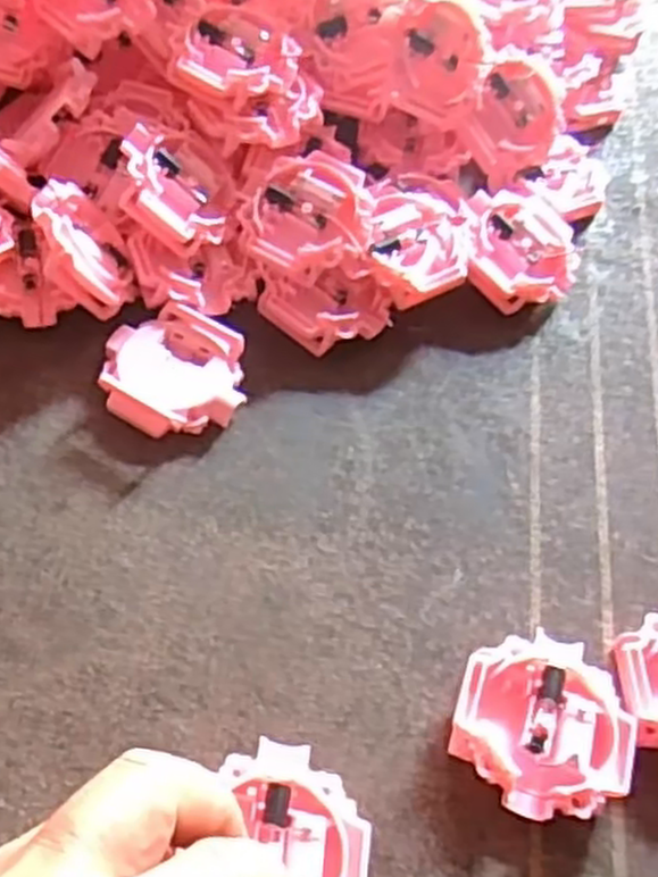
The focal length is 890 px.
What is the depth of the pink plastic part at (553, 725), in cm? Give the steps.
Endpoints: (541, 629), (541, 822)
Real size ≈ 6.0 cm
Apparent size = 822 − 629 = 193 px
Distance = focal length × real size ÷ apparent size = 890 × 6.0 ÷ 193 = 27.7 cm
